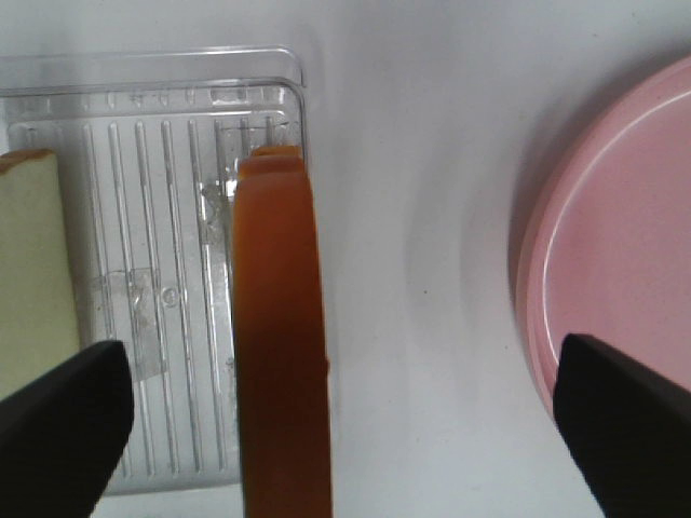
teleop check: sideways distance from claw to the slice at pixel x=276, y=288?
My estimate is 1.3 centimetres to the left.
